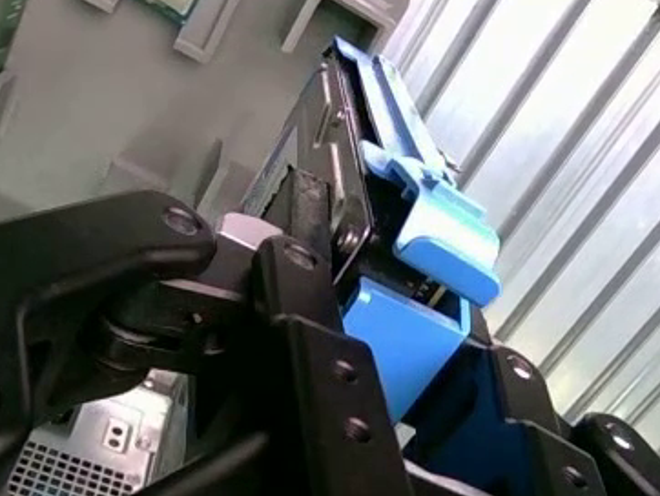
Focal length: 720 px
**Could you estimate how far the point at column 206, row 420 is from the camera? Reply in plain English.**
The point at column 206, row 420 sits 103 millimeters from the camera.

**Who's closer to the camera, the point at column 442, row 398 or the point at column 135, row 137? Reply in plain English.**
Between the point at column 442, row 398 and the point at column 135, row 137, the one closer to the camera is the point at column 442, row 398.

**The point at column 436, row 464 closer than 50 millimeters to the lens? Reply YES or NO.**
NO

**I want to know how far the point at column 334, row 247 is from the camera. Reply in plain English.**
The range from the camera to the point at column 334, row 247 is 139 millimeters.

**Tell me which of the point at column 383, row 104 and the point at column 157, row 440 is more distant from the lens. Reply in plain English.**
Ranking the point at column 383, row 104 and the point at column 157, row 440 by depth, the farther comes out as the point at column 157, row 440.

